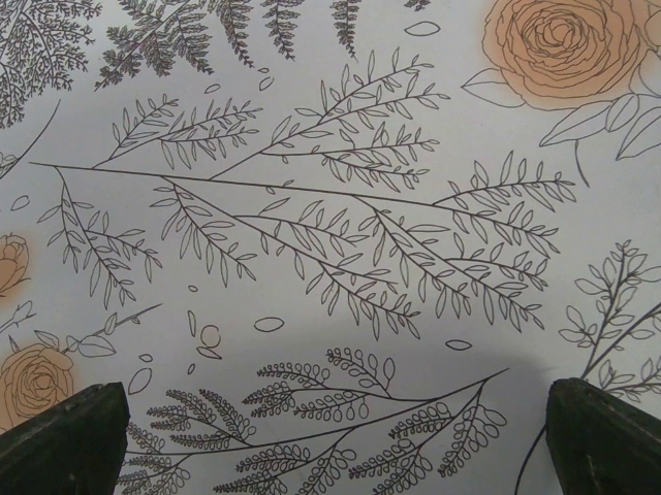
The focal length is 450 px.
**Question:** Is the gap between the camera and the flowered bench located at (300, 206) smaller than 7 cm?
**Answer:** nope

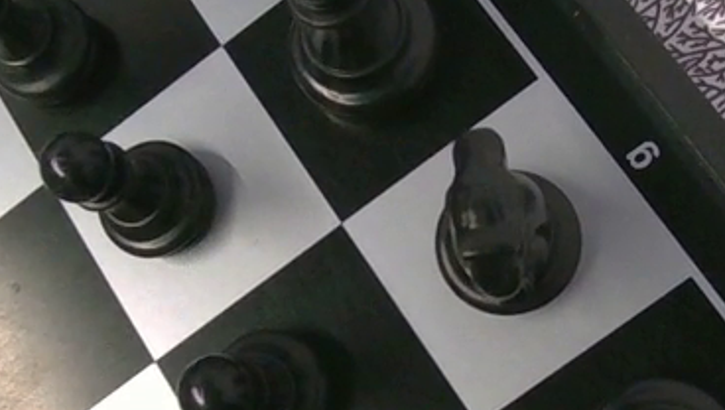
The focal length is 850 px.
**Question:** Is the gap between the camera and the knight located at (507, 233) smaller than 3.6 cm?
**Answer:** nope

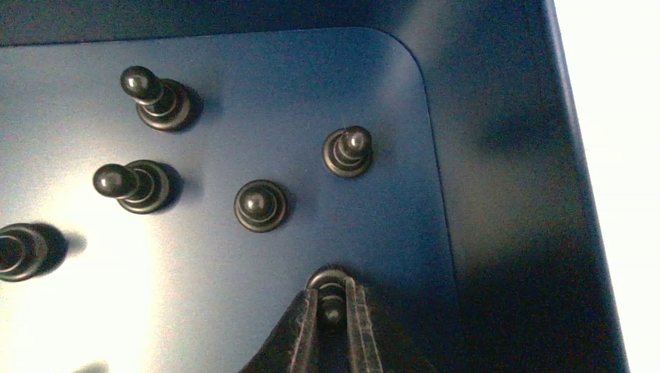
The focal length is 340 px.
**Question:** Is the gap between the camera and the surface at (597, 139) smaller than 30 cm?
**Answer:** yep

